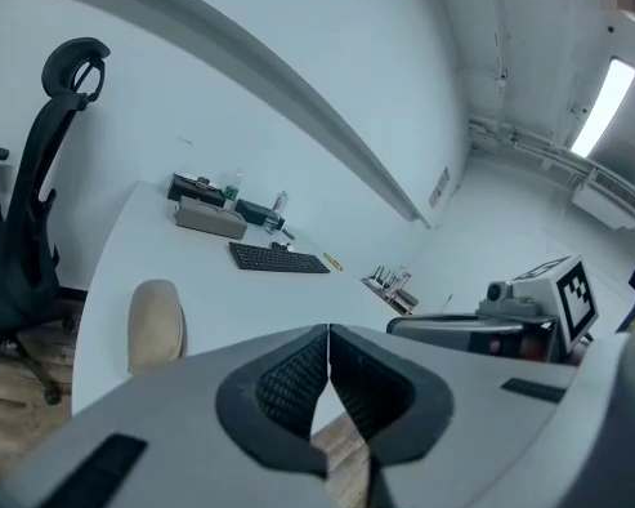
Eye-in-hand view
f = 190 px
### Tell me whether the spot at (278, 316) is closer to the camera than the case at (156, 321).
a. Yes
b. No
b

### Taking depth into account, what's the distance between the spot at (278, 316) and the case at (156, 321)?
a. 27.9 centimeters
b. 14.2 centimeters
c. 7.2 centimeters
a

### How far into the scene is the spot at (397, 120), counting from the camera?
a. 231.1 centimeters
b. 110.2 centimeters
b

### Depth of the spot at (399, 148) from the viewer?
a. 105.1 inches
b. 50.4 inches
b

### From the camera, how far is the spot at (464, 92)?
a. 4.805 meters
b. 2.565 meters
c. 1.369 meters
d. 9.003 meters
c

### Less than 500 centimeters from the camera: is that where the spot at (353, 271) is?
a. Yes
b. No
a

